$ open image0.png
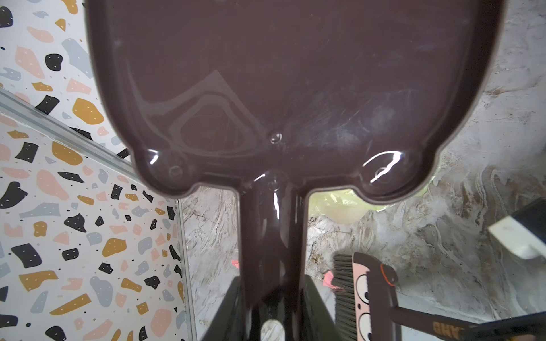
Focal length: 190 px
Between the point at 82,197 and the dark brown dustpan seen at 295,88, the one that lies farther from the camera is the point at 82,197.
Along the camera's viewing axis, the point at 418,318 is 23.4 cm out.
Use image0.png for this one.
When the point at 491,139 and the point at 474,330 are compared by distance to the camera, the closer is the point at 474,330.
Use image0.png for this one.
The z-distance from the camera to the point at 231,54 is 7.3 cm.
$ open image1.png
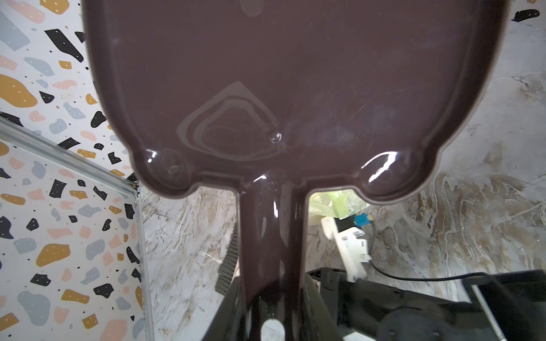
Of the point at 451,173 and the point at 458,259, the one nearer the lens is the point at 458,259.
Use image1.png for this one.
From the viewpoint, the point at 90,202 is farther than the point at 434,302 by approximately 35.9 cm.
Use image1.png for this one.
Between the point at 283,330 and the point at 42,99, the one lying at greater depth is the point at 42,99.
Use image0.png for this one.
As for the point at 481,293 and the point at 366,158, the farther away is the point at 481,293.
